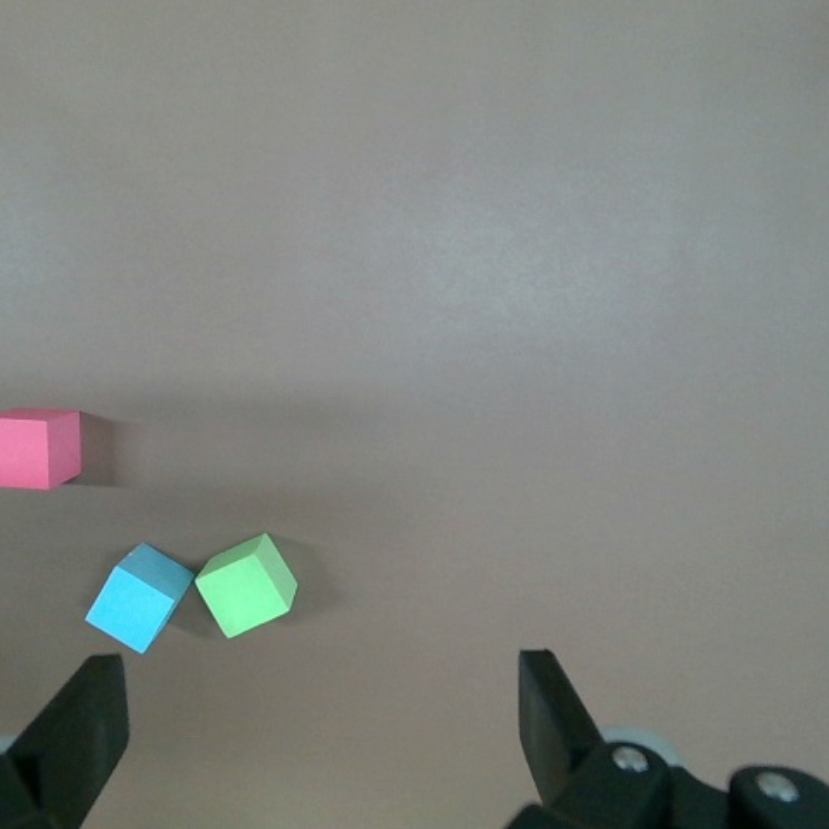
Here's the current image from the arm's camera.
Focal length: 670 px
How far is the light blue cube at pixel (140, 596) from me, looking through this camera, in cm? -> 56.6 cm
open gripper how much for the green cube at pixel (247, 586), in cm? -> 7.3 cm
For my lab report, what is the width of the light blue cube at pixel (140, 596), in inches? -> 2.4 in
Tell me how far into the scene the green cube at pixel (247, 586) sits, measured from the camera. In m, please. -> 0.562 m
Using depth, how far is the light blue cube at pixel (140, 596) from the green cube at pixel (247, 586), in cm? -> 9.3 cm
